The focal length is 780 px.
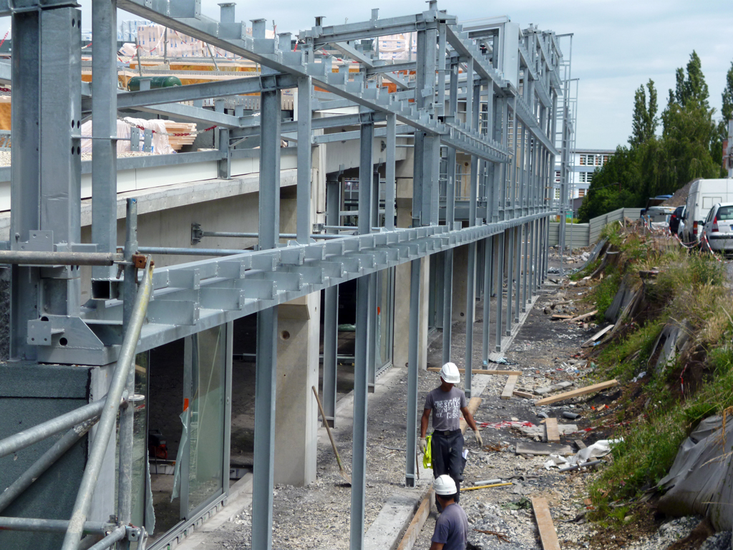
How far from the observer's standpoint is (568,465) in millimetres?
11039

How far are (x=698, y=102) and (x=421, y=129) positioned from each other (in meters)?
57.7

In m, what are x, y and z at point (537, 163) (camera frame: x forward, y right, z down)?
(27.00, 5.95, -3.88)

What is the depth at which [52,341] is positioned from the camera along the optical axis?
288 centimetres

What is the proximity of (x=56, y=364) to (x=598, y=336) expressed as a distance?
59.7 feet

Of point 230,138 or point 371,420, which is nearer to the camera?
point 230,138

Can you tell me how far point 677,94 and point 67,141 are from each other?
69930mm

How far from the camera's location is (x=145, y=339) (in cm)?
317

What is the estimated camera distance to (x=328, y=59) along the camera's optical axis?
737 cm

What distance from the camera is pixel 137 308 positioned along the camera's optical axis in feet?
8.84

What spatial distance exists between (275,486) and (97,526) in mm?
8092

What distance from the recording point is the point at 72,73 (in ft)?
9.71

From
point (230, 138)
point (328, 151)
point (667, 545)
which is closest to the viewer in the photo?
point (667, 545)

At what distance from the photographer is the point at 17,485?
283 centimetres

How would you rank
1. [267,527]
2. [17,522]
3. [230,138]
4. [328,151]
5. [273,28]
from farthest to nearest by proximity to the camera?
[273,28] → [328,151] → [230,138] → [267,527] → [17,522]

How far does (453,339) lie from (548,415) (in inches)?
303

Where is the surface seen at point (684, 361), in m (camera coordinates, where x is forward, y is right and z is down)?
(11.52, 4.73, 1.28)

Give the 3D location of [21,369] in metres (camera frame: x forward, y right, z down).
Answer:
(2.90, -1.29, 0.35)

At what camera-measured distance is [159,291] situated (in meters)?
3.70

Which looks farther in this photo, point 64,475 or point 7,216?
point 7,216

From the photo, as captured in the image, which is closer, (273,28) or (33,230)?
(33,230)

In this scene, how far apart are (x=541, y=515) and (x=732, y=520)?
2815mm

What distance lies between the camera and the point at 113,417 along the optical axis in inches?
98.3
